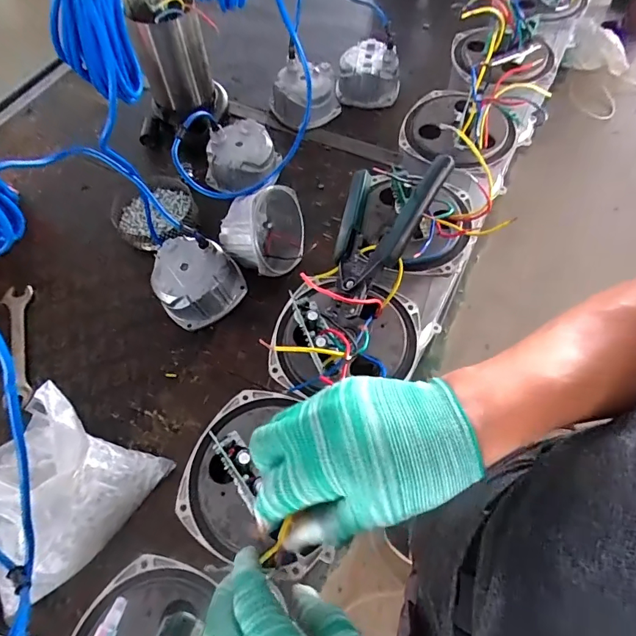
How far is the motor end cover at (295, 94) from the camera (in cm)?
88.0
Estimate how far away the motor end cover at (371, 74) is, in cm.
88.8
